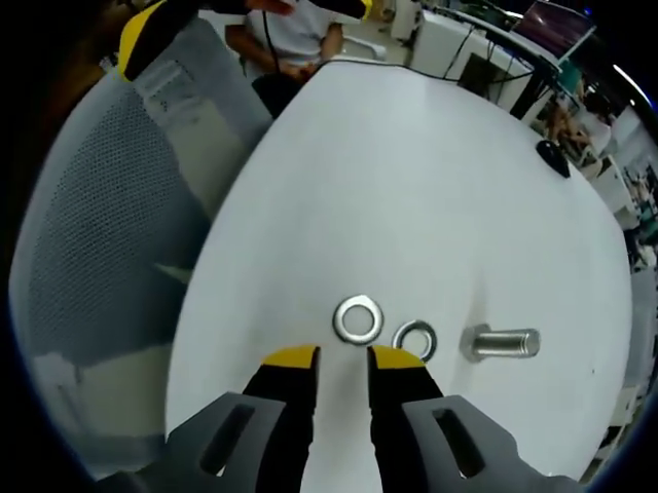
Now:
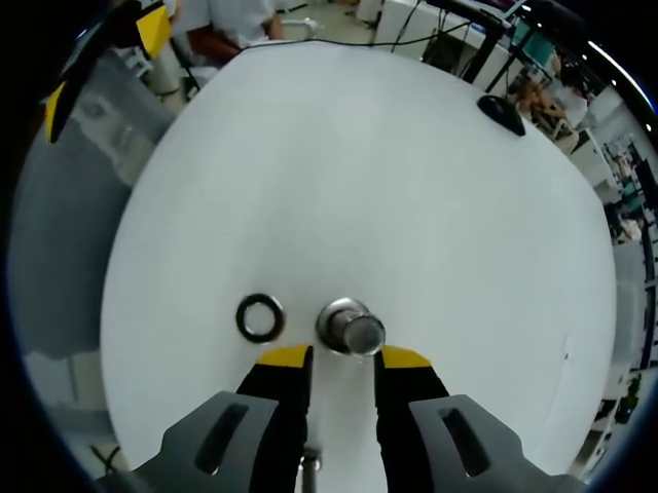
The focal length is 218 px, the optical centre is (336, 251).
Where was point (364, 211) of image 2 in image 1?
[486, 254]
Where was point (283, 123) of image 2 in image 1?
[408, 156]
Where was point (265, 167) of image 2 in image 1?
[405, 202]
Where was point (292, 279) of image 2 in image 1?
[440, 314]
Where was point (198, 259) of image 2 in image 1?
[344, 292]
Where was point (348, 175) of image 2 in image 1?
[471, 220]
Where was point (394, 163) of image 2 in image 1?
[498, 212]
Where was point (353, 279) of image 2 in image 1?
[481, 313]
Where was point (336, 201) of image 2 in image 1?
[467, 244]
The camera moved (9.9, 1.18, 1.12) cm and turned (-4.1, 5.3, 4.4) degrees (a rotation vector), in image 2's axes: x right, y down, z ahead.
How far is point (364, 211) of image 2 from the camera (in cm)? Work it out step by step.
In image 1: (486, 254)
Lens distortion: too large to triangulate
Depth ≈ 16.7 cm
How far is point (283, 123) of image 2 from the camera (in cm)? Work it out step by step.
In image 1: (408, 156)
Lens distortion: too large to triangulate
Depth ≈ 18.4 cm
